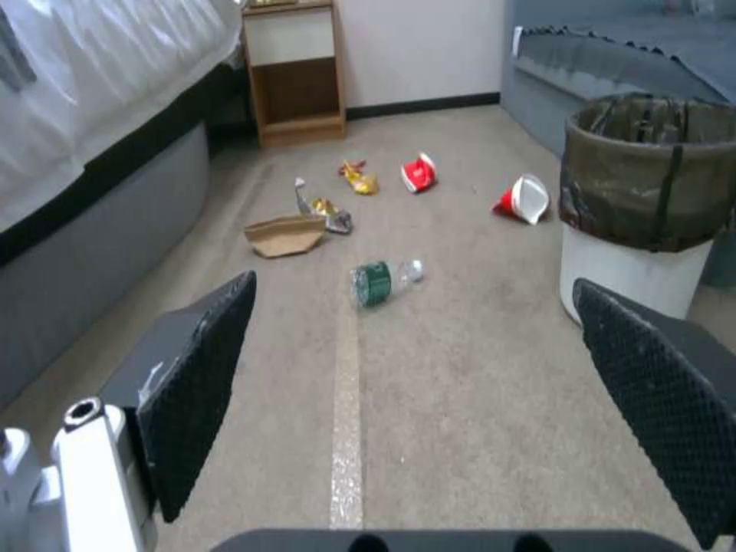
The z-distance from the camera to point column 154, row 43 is 90 cm.
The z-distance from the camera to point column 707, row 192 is 48 cm.
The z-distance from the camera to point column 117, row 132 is 76 cm.
